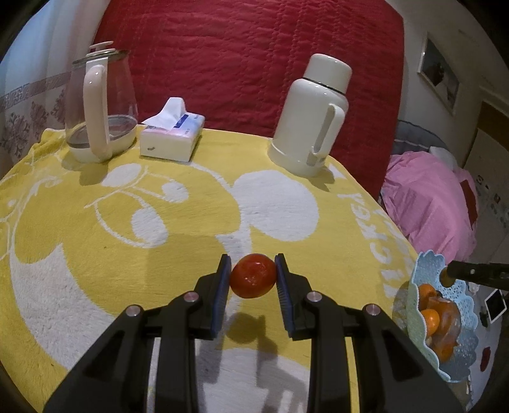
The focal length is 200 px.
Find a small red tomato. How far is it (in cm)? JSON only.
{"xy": [253, 275], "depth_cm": 10.7}
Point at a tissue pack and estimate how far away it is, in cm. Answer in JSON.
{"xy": [174, 144], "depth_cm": 28.3}
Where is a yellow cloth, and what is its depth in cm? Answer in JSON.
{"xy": [94, 240], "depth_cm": 15.5}
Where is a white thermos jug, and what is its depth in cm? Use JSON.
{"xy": [315, 108], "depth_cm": 29.6}
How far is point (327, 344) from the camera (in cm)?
4.9
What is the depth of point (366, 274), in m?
0.217
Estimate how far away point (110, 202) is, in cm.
19.4
